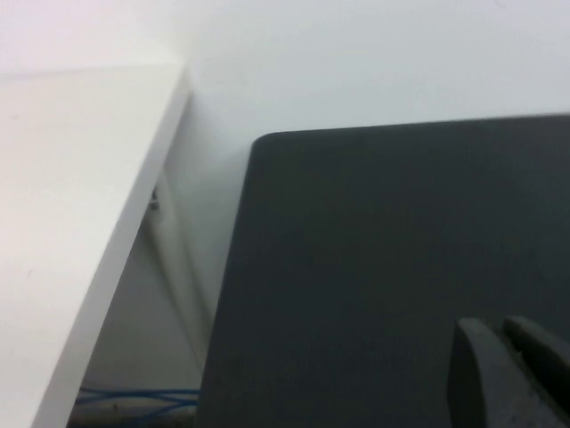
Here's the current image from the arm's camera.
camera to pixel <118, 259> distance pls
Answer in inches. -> 18 in
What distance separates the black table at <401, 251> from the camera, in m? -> 0.49 m
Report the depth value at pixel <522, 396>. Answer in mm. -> 83 mm
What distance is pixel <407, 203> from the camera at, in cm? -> 54 cm
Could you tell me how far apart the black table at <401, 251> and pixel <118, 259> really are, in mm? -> 244 mm
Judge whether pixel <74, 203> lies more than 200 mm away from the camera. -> Yes
